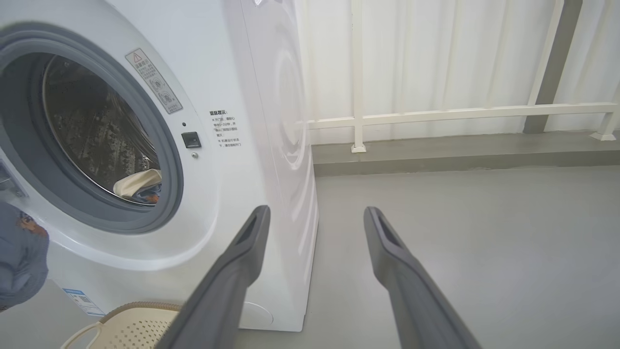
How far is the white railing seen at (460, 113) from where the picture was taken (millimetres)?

1147 mm

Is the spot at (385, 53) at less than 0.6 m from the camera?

no

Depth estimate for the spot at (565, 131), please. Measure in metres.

1.192 m

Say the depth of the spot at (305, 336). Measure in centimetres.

54.3 cm

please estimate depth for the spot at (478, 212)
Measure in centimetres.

84.9 cm

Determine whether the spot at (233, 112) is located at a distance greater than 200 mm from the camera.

yes

